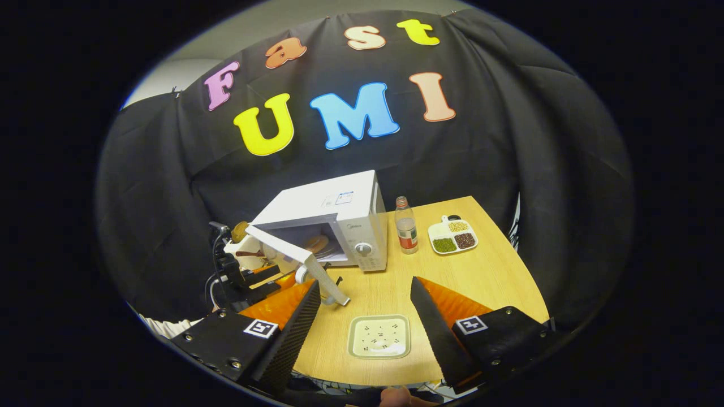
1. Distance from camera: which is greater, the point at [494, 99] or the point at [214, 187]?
That would be the point at [214, 187].
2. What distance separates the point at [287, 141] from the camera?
0.710 m or so.
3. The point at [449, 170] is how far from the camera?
0.741 m or so.
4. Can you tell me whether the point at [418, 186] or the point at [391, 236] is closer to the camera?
The point at [391, 236] is closer to the camera.
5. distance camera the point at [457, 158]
Estimated at 0.712 m.
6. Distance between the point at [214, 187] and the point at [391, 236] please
Close to 0.924 m.
